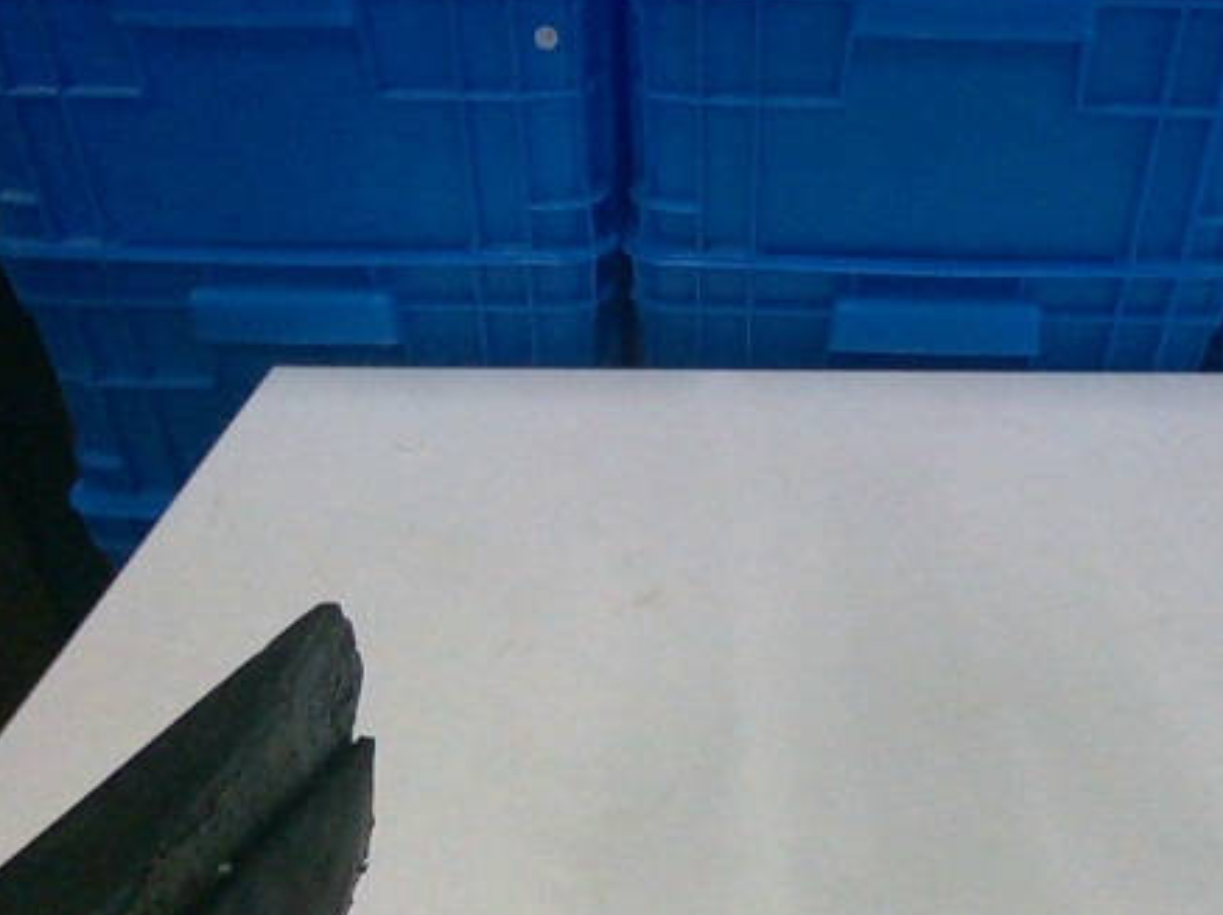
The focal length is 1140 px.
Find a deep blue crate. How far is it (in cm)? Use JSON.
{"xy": [242, 43], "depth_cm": 49.9}
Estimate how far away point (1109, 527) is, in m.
0.47
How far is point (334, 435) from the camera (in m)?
0.52
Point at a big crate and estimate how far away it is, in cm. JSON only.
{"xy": [706, 311], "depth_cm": 58.0}
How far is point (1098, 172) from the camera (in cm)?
54.0
